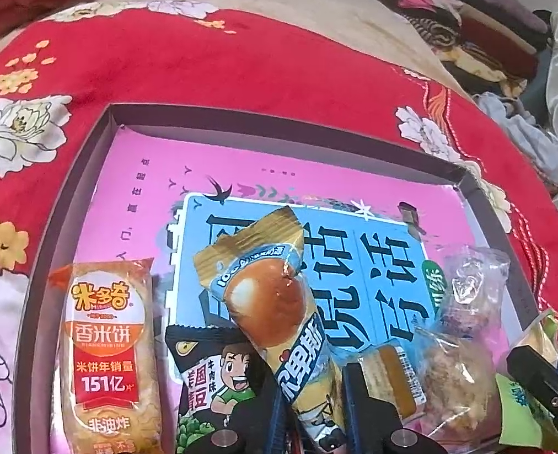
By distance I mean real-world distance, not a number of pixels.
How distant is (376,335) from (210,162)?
0.153 m

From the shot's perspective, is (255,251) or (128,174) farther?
(128,174)

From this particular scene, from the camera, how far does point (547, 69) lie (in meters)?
1.201

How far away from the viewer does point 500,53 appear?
126.3 cm

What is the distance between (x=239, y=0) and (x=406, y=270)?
63.4 cm

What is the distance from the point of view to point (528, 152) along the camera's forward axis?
1078mm

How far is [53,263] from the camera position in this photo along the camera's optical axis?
13.6cm

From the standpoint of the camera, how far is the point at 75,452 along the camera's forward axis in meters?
0.085

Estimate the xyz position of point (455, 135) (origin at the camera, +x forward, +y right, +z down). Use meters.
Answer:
(0.420, 0.240, -0.137)

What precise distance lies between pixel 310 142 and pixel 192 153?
0.285 ft

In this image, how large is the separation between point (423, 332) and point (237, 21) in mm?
482

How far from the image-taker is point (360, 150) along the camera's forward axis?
260mm

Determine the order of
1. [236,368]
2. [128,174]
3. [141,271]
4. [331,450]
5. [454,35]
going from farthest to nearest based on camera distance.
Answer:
[454,35] > [128,174] > [141,271] > [236,368] > [331,450]

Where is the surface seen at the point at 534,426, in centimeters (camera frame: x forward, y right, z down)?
(11.6, 13.1, 9.8)

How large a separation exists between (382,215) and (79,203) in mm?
201

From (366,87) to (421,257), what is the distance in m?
0.266

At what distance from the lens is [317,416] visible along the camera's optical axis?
0.091 meters

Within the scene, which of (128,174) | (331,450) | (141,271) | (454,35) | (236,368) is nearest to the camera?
(331,450)

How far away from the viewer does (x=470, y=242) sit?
9.78 inches

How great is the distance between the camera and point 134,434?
0.314ft

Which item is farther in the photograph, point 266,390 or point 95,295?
point 95,295

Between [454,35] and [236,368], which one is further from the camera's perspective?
[454,35]

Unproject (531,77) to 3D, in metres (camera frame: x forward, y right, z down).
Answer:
(1.284, 1.241, -0.851)
